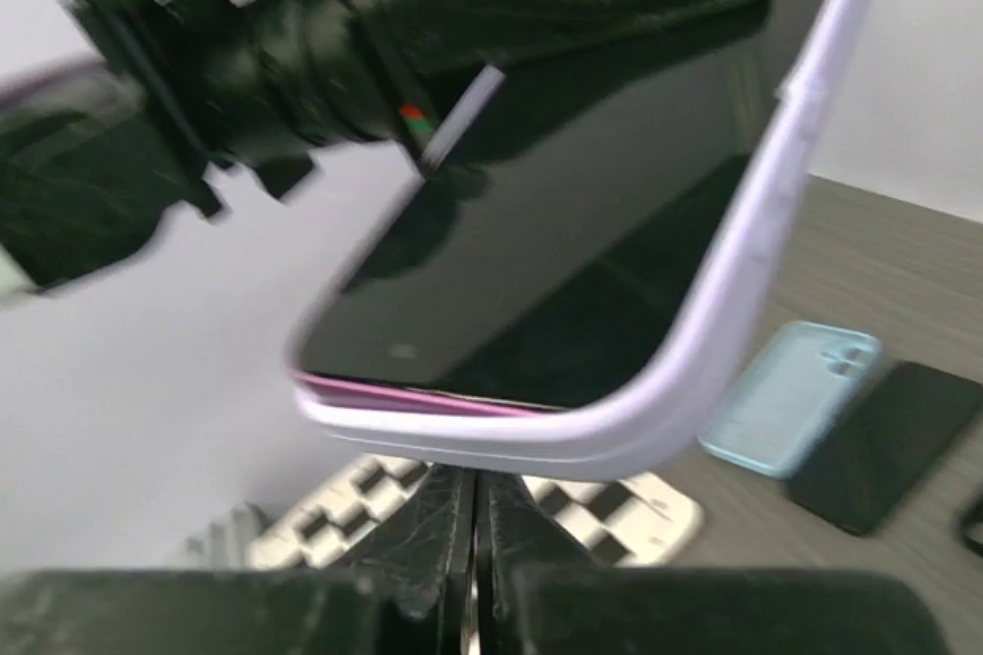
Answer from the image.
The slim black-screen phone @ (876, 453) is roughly seven centimetres across.
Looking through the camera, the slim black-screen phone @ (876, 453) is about forty-eight centimetres away.
